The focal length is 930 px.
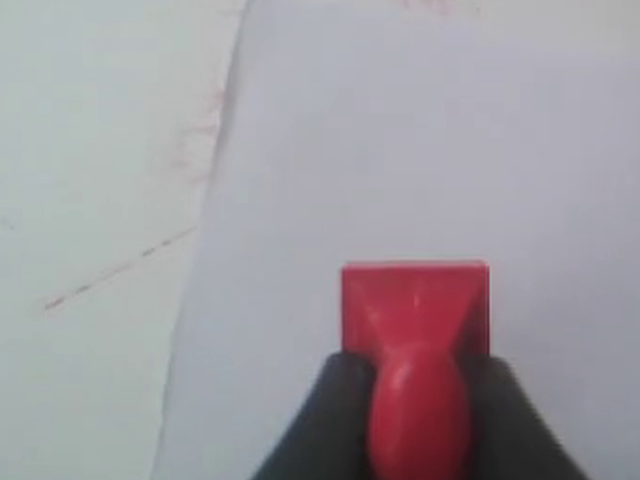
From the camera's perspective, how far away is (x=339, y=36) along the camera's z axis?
7.04 inches

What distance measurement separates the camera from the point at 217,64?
0.595ft

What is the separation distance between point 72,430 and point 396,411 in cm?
10.1

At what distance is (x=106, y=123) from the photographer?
184mm

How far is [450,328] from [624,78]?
0.09 meters

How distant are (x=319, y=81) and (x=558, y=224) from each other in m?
0.05

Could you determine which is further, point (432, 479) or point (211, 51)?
point (211, 51)

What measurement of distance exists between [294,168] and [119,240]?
3.6 cm

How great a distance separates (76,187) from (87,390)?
1.53 inches

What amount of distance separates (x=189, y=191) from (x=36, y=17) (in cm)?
4.5

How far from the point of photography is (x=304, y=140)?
0.587 ft

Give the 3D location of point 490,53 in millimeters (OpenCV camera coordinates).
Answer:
(33, -36, 175)

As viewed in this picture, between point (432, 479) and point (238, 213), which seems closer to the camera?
point (432, 479)

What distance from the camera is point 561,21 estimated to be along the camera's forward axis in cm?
17.4

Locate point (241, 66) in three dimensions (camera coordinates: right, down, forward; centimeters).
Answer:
(-1.5, -3.3, 18.1)

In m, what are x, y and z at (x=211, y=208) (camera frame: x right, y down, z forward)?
(-0.021, -0.006, 0.181)

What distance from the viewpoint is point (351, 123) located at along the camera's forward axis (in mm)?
178

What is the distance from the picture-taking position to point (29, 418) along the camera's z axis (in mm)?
184

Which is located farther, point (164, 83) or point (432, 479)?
point (164, 83)

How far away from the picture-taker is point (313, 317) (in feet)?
0.58

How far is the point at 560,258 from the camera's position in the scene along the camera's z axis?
0.17 m
